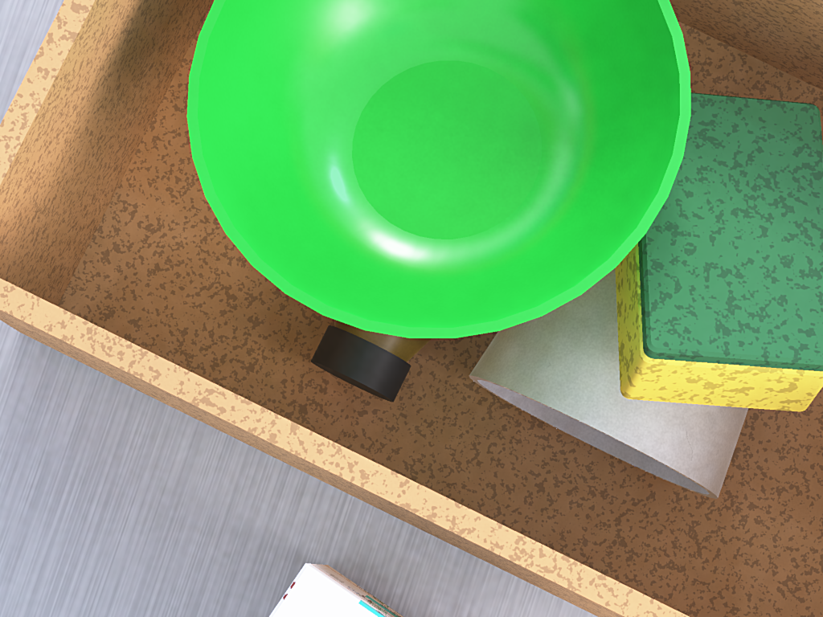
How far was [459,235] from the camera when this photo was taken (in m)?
0.73

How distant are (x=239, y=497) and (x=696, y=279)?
0.659 ft

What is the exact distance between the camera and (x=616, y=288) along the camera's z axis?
72.7 centimetres

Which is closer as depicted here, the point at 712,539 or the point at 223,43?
the point at 223,43

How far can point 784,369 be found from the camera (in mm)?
697

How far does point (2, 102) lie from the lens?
83.9 cm

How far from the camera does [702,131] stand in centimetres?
72.0

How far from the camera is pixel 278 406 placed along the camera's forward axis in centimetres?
82.6

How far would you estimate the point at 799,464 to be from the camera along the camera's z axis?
0.82 meters

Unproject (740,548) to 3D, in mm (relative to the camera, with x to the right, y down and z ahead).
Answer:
(109, 79, 821)

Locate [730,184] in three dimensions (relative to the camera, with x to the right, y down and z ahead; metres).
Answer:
(0.092, -0.036, 0.713)

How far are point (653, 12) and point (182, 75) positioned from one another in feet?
0.65

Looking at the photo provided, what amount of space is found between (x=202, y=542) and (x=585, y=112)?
0.20 meters

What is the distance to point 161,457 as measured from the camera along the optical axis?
82.7cm

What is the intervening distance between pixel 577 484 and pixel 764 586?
0.07 meters

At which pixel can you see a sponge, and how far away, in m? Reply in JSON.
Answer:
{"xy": [731, 265], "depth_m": 0.701}

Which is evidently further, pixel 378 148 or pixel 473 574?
pixel 473 574
